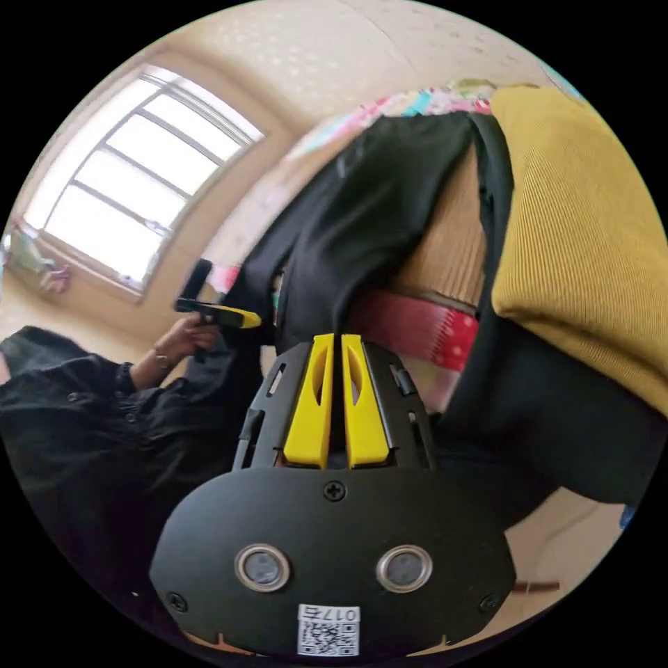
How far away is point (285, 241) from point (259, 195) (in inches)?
36.25

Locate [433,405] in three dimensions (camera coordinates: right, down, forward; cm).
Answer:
(13.5, 8.6, 23.2)

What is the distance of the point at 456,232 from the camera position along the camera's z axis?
9.50 inches

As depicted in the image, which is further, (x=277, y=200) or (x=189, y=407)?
(x=277, y=200)

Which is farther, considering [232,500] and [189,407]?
[189,407]

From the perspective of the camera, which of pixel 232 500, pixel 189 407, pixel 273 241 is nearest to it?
pixel 232 500

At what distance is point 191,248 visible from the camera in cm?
143.5

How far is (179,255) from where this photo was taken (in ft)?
4.555

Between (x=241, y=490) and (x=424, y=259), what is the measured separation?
1.029 feet

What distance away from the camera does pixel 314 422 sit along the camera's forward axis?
0.227 feet

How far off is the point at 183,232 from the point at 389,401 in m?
2.173

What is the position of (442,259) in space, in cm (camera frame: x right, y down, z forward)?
(15.8, -11.7, 24.2)

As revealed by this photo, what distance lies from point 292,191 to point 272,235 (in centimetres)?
34.3

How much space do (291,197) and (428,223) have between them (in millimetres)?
552

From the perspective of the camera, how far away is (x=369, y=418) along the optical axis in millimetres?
71

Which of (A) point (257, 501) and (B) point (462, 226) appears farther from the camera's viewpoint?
(B) point (462, 226)

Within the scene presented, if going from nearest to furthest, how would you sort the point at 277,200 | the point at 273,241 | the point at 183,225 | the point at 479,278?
the point at 479,278, the point at 273,241, the point at 277,200, the point at 183,225

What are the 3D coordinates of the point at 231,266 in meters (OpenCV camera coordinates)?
(-0.426, -0.311, 0.711)

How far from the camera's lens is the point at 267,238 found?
21.66 inches

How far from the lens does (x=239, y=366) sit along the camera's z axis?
1.663 ft

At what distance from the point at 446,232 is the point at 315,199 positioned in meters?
0.418

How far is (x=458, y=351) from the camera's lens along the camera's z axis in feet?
0.699

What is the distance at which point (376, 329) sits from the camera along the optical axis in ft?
0.932
